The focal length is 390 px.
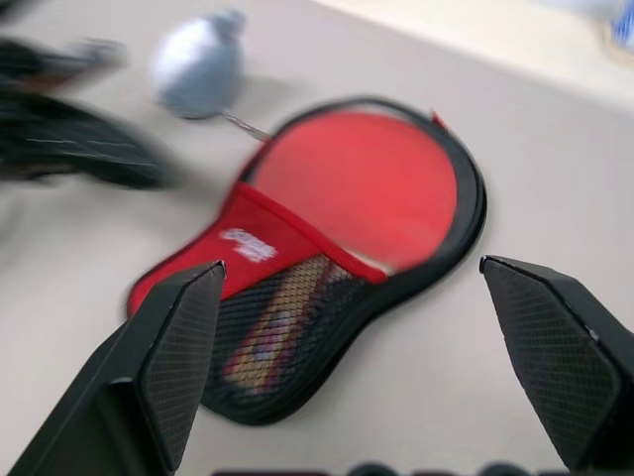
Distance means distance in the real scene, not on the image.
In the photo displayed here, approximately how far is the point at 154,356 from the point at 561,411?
0.074 meters

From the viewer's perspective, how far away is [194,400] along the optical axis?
8.1cm

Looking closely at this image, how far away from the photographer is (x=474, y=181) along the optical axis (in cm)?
27.1

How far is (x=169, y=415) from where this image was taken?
6.8 centimetres

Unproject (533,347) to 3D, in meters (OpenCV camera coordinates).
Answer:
(0.047, 0.023, 0.081)

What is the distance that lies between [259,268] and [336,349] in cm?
6.6

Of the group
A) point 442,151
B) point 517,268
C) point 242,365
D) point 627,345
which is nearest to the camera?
point 627,345

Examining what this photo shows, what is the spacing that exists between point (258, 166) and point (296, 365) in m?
0.149

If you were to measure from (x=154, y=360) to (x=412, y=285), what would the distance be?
0.625ft

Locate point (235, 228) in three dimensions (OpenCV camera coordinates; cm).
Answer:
(-4.9, -0.6, 25.2)

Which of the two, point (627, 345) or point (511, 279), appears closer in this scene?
point (627, 345)

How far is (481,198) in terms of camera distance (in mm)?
264

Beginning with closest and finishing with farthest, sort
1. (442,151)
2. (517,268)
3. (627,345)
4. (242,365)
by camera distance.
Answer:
(627,345)
(517,268)
(242,365)
(442,151)

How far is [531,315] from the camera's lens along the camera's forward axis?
8.2 cm

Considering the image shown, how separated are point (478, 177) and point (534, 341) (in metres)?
0.215

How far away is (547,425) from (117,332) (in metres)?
0.084

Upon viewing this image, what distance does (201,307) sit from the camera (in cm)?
8.7

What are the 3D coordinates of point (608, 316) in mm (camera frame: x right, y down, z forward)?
(54, 14, 70)

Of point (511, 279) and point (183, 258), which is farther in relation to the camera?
point (183, 258)

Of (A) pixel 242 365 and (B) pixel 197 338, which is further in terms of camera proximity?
(A) pixel 242 365

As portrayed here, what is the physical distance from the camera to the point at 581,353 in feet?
0.218

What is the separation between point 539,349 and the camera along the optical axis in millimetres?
79

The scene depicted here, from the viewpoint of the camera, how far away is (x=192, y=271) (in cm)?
9.1
